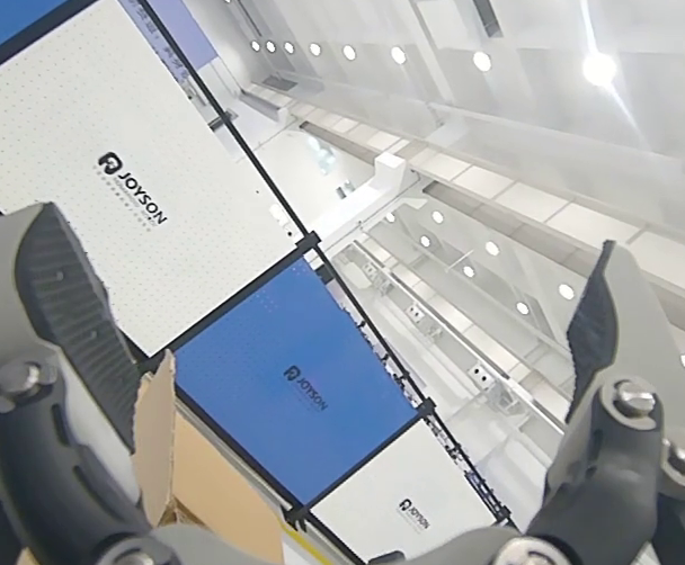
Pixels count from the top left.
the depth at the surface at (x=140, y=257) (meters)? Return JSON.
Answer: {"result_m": 2.544}
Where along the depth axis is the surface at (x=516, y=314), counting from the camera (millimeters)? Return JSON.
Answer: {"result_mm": 12806}
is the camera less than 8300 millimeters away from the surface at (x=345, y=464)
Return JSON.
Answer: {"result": true}
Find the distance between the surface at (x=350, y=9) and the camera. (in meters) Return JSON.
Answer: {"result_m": 13.836}
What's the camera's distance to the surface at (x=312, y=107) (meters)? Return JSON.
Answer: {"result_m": 15.343}
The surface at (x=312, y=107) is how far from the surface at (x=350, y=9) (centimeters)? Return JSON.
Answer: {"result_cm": 292.9}
